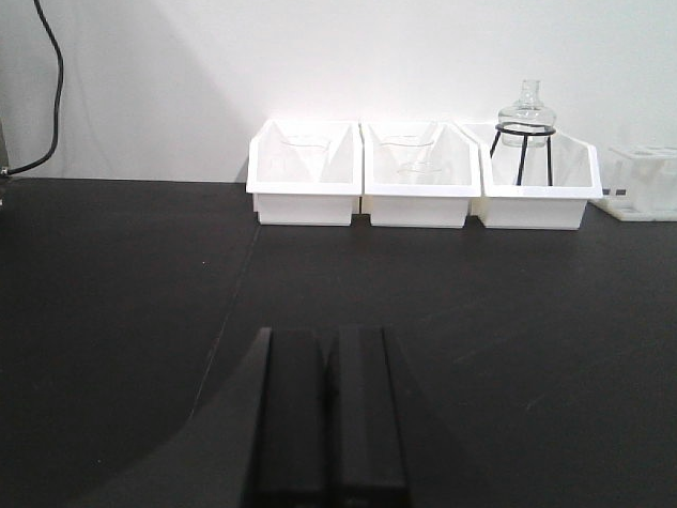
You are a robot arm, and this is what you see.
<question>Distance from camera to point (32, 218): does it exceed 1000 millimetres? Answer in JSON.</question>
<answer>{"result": false}</answer>
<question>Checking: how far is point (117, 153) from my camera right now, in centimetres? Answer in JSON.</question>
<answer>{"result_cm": 85.7}</answer>
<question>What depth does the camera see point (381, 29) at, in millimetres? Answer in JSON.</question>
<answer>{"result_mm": 799}</answer>
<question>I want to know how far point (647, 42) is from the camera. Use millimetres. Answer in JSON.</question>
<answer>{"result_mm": 820}</answer>
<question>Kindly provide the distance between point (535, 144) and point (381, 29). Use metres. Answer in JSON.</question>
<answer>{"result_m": 0.291}</answer>
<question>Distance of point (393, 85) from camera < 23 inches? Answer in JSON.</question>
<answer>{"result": false}</answer>
